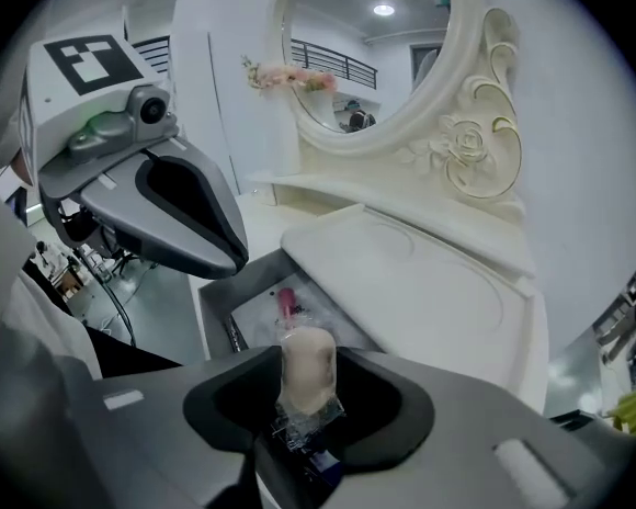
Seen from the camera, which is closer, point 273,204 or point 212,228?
point 212,228

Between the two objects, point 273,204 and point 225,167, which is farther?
point 225,167

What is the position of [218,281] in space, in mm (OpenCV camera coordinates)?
(-107, 28, 159)

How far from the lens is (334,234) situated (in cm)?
19.7

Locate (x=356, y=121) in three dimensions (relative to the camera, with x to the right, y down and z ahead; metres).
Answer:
(0.103, -0.343, 0.359)

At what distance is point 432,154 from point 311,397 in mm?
364

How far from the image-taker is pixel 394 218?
0.21m

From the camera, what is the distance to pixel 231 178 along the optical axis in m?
1.06

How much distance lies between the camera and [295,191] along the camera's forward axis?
504 mm

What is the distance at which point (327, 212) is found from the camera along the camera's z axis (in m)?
0.43

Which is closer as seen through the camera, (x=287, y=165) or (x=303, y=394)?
(x=303, y=394)

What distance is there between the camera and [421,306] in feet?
0.36

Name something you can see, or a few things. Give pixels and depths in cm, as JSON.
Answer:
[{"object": "wrapped puff", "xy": [307, 373], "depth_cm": 9.3}, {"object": "open drawer", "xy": [223, 301], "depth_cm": 17.0}]

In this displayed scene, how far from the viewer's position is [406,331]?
0.10m

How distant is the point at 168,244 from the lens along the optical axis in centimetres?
6.6

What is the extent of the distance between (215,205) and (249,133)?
91.3cm

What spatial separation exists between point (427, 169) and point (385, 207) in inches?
5.35

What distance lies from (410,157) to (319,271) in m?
0.28
